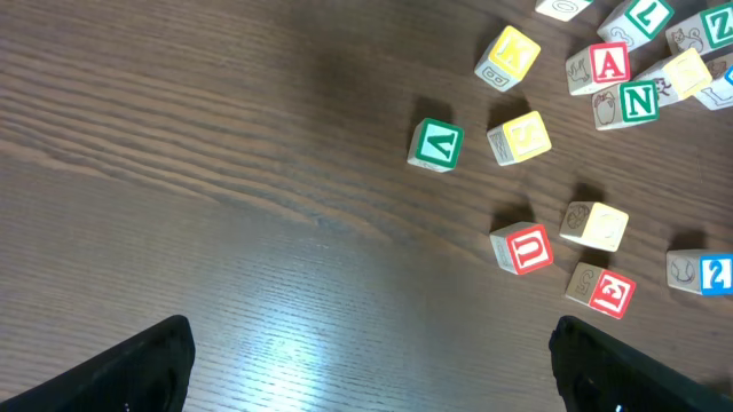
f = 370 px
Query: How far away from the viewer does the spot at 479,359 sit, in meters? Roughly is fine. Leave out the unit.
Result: 0.30
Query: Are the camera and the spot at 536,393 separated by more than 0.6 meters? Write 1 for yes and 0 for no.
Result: 0
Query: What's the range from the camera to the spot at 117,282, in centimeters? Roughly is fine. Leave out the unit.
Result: 28
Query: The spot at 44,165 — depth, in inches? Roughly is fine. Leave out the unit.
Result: 11
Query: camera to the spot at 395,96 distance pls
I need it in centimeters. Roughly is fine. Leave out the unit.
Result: 29
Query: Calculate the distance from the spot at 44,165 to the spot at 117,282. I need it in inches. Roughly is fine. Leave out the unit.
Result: 4
